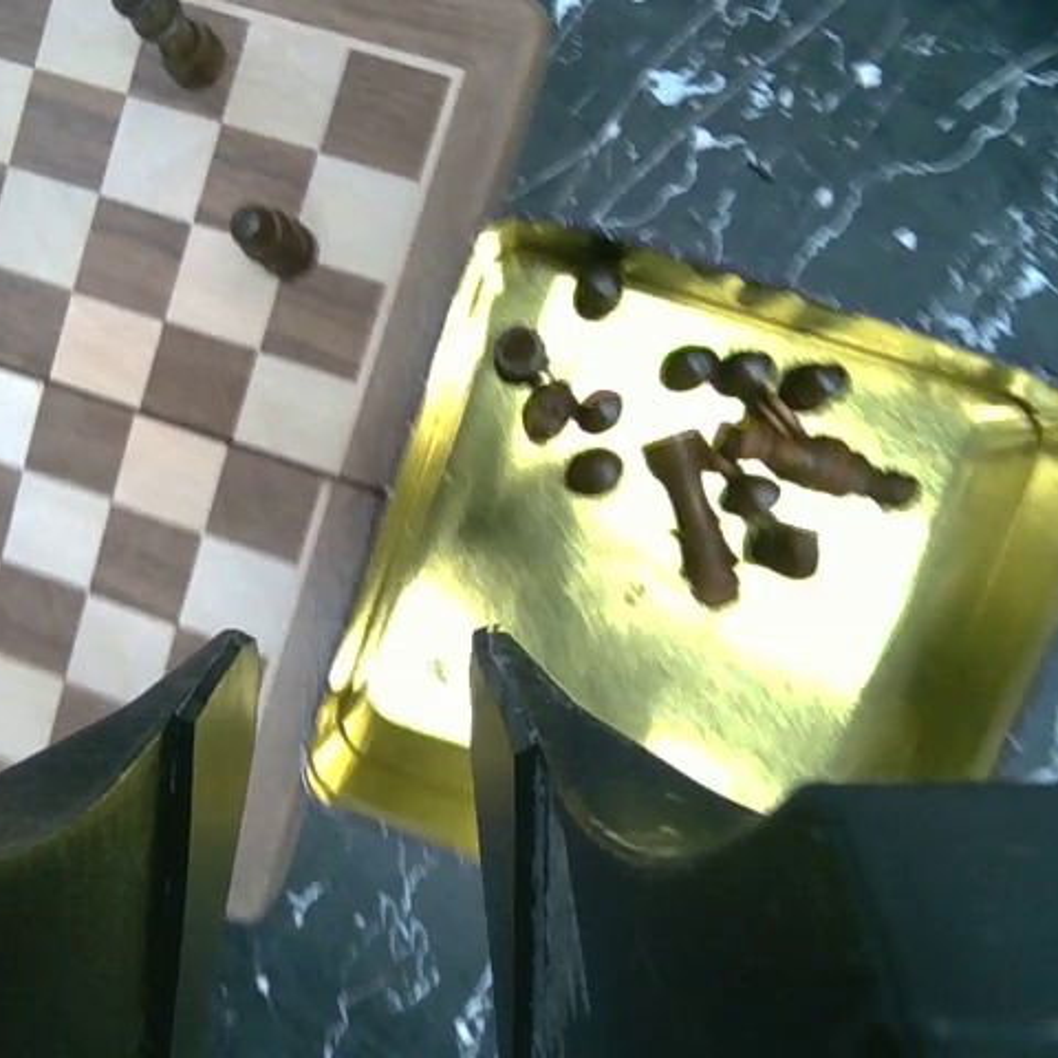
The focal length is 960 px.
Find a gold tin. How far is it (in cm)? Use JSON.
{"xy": [856, 677], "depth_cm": 28.7}
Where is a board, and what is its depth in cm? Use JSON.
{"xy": [31, 463], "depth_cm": 29.6}
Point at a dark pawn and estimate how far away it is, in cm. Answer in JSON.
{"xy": [272, 236], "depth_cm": 24.8}
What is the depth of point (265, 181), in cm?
27.8
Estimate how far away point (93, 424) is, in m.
0.292
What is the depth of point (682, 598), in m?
0.292
